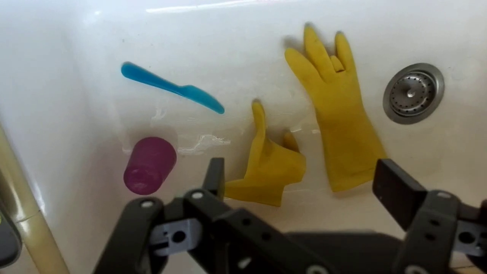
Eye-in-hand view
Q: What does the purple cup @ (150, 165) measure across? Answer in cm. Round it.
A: 6 cm
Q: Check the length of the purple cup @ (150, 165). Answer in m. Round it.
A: 0.10 m
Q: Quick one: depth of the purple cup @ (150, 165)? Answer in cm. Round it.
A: 42 cm
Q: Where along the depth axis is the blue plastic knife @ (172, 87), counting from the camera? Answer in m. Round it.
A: 0.45 m
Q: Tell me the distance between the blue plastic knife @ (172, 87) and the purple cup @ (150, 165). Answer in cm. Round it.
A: 13 cm
